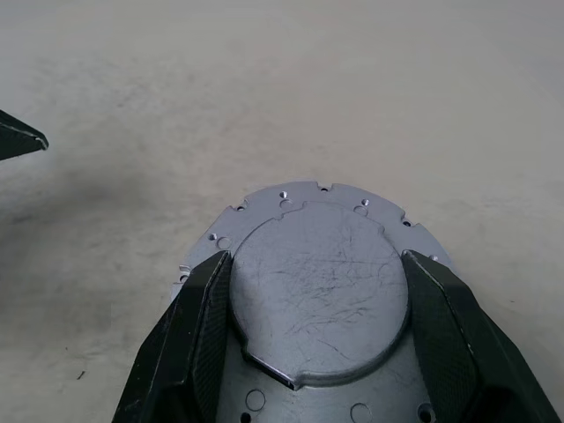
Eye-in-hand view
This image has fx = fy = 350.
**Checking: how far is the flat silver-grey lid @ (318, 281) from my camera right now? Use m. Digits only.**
0.097

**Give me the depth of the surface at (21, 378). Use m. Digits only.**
0.121

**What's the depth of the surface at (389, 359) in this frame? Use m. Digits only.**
0.087

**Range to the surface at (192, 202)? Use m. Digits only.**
0.169

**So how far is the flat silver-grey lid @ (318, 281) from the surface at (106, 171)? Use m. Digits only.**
0.146

